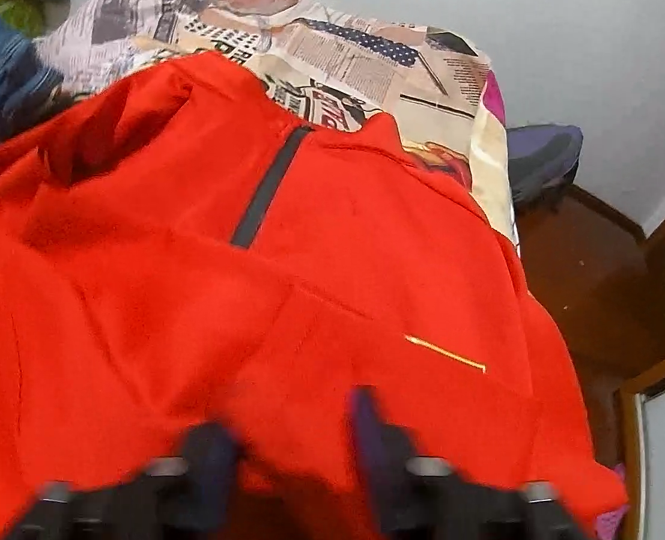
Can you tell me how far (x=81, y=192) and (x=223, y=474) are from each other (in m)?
0.20

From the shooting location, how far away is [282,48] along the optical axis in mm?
459

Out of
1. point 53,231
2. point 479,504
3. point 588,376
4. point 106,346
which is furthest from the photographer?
point 588,376

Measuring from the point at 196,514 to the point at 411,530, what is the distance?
1.78 inches

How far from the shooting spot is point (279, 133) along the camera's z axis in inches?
9.62

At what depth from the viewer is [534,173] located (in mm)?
1119

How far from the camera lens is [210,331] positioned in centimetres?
14.5

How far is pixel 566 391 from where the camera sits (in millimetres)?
204

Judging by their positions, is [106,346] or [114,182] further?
[114,182]

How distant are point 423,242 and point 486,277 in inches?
1.60

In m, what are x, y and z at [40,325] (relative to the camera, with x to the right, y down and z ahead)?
(-0.132, 0.022, 0.129)

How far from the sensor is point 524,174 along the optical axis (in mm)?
1132

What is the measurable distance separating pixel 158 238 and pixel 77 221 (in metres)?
0.06

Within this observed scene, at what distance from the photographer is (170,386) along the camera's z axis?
122mm

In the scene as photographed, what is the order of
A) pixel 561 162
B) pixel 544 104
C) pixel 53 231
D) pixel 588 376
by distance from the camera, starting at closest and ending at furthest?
pixel 53 231 < pixel 588 376 < pixel 561 162 < pixel 544 104

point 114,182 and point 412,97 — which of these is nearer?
point 114,182

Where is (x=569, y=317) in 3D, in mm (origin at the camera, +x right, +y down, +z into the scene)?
(779, 132, 1024)

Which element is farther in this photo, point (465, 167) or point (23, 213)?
point (465, 167)

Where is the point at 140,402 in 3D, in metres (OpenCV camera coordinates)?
(-0.069, 0.047, 0.115)

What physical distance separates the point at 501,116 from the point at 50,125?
0.65 metres

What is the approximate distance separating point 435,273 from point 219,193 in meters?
0.13

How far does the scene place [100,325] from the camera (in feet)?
0.47

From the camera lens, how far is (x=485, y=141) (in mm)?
532
